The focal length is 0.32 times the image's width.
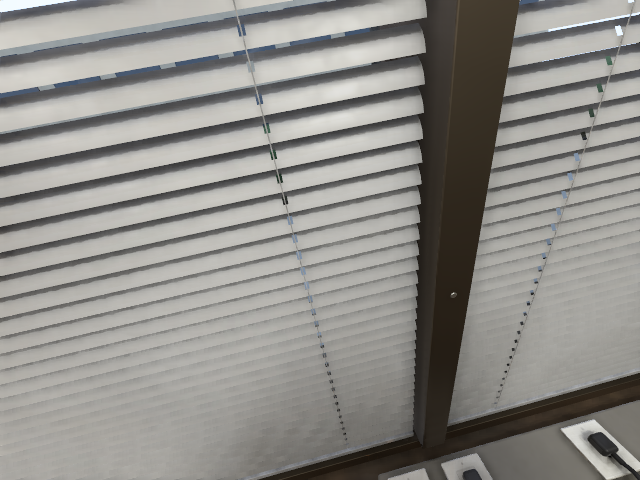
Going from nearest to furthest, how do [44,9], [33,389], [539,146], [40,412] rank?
[44,9] → [539,146] → [33,389] → [40,412]

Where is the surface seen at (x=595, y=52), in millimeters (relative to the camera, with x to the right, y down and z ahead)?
(296, -202, 247)

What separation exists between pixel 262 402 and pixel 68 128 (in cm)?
46.1

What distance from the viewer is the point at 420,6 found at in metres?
0.199

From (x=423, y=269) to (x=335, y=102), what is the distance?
0.246 m

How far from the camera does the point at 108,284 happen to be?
0.887 feet

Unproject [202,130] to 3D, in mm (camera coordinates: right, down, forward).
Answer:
(-115, -107, 224)

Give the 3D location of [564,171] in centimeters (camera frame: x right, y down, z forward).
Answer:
(31.0, -8.7, 29.2)

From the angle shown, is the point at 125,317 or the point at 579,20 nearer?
the point at 579,20

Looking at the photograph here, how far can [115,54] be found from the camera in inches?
7.29

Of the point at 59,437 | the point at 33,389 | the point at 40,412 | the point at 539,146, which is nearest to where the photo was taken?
the point at 539,146

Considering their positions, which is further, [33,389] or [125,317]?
[33,389]

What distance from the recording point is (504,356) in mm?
463

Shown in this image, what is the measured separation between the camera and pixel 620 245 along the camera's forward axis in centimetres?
36.8

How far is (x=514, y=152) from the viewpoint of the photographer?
274 mm

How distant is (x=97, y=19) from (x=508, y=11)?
1.050 ft

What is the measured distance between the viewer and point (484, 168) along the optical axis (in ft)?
0.793

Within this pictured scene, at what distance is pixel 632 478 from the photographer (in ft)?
1.437

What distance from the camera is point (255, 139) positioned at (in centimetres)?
22.5

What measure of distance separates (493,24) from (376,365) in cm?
46.3

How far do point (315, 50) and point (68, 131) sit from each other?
0.232 m

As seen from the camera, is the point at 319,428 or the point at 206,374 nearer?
the point at 206,374

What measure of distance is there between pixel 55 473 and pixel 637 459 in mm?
1112
